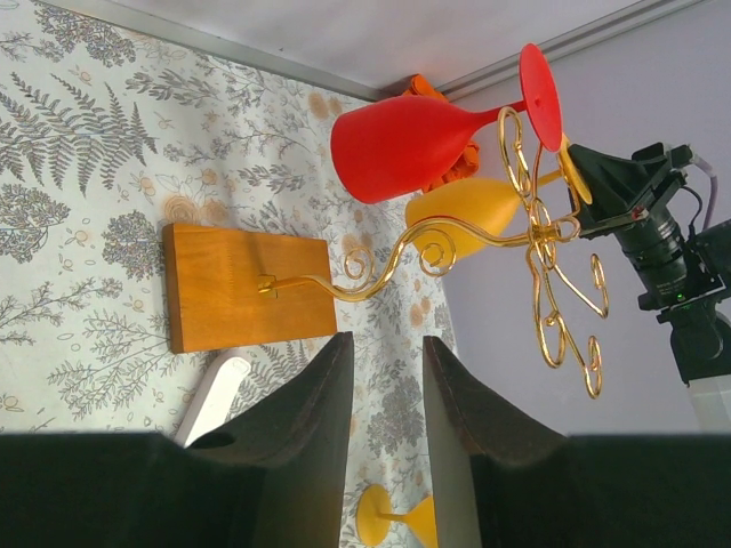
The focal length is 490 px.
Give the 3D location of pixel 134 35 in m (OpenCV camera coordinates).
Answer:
(-0.223, -0.230, 0.488)

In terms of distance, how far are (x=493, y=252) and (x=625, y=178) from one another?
460mm

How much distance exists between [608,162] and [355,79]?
0.455 meters

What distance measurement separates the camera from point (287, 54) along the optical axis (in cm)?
65.4

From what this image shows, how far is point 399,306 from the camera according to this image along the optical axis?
775 mm

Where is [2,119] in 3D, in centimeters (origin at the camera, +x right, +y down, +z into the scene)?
(-27.3, -11.7, 38.7)

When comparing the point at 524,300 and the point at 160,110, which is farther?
the point at 524,300

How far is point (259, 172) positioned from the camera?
0.586m

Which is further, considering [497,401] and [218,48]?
[218,48]

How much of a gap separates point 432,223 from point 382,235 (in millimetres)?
341

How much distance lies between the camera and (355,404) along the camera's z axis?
25.61 inches

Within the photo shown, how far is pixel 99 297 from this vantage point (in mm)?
419

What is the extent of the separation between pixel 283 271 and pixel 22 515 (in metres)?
0.536

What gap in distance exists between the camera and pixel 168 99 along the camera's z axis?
19.88 inches

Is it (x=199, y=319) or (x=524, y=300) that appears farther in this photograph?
(x=524, y=300)

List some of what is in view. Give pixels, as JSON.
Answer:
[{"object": "red glass", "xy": [401, 144]}]

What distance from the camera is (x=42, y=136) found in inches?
15.99

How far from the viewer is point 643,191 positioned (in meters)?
0.453
